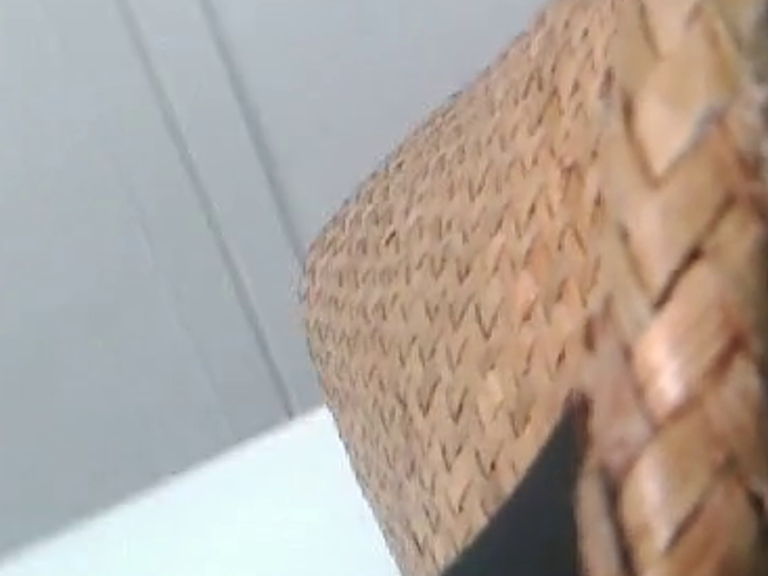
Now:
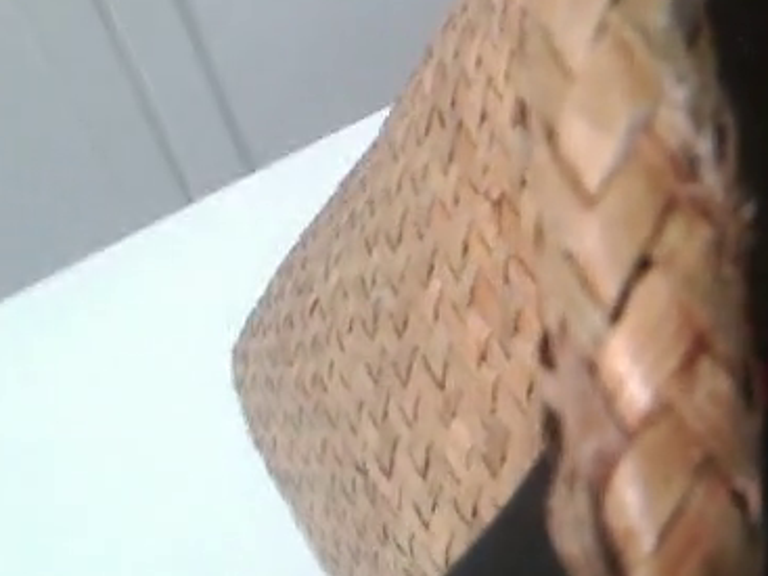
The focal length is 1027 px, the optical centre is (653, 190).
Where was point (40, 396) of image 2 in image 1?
[156, 553]
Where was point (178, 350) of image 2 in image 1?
[287, 510]
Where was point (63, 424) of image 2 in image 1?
out of view
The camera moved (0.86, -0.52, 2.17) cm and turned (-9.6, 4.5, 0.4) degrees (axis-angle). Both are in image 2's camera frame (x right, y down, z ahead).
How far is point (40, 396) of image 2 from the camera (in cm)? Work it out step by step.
In image 1: (156, 553)
Lens distortion: too large to triangulate
Estimated depth: about 57.5 cm
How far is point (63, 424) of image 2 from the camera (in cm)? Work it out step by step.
In image 1: out of view, so can't triangulate
Estimated depth: about 55.7 cm
